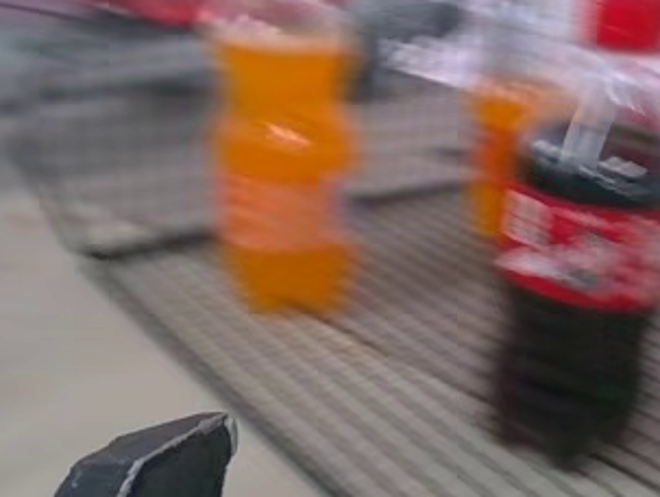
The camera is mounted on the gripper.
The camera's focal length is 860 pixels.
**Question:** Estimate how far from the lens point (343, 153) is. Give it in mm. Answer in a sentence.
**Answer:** Looking through the camera, point (343, 153) is about 399 millimeters away.

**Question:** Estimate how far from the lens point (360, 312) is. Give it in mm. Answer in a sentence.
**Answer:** Looking through the camera, point (360, 312) is about 399 millimeters away.

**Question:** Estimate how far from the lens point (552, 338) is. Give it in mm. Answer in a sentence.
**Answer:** Looking through the camera, point (552, 338) is about 282 millimeters away.

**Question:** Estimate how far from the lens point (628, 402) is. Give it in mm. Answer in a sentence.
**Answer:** Looking through the camera, point (628, 402) is about 304 millimeters away.

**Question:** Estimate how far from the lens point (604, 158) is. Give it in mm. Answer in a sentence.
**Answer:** Looking through the camera, point (604, 158) is about 268 millimeters away.

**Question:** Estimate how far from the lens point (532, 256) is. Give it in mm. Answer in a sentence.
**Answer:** Looking through the camera, point (532, 256) is about 274 millimeters away.

